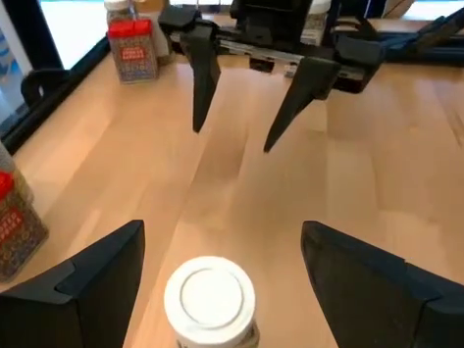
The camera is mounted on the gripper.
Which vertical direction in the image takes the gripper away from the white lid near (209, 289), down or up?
up
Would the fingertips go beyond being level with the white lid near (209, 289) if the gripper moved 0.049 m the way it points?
Yes.
